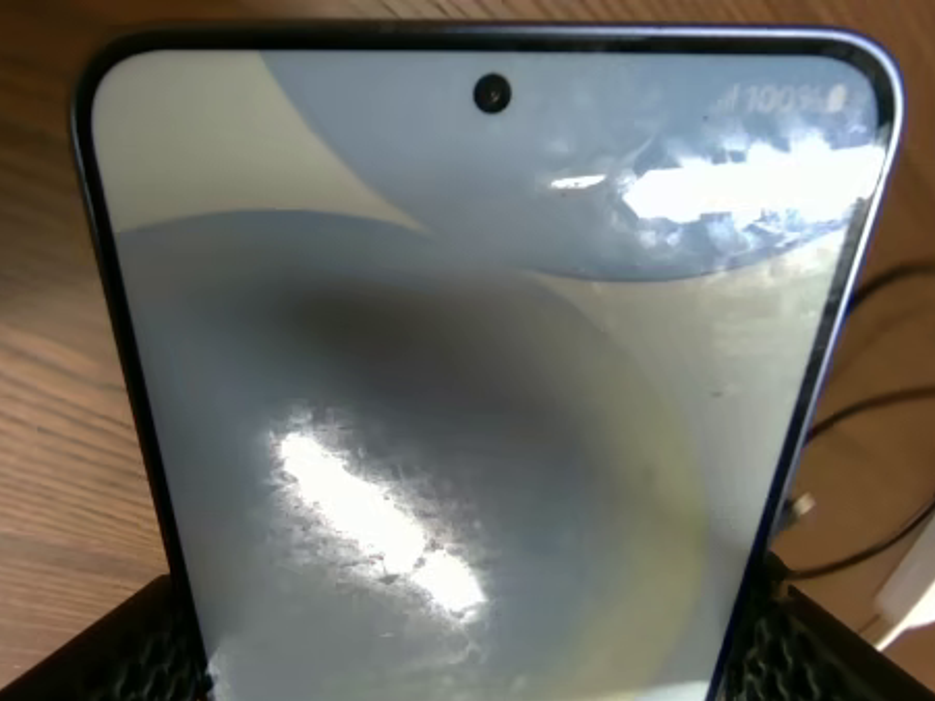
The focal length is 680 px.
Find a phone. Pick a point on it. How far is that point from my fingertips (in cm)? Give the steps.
Where the fingertips would meet: at (429, 613), depth ≈ 9.5 cm
Phone: at (479, 241), depth ≈ 6.6 cm
Ahead = object depth - fingertip depth = 6.6 - 9.5 = -2.9 cm
Right of the fingertips ≈ 0.5 cm
Down from the fingertips ≈ -4.7 cm
Total distance = √(ahead² + right² + down²) = √((-2.9)² + 0.5² + (-4.7)²) = 5.5 cm
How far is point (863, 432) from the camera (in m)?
0.364
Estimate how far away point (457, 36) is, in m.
0.059
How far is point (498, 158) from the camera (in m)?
0.063
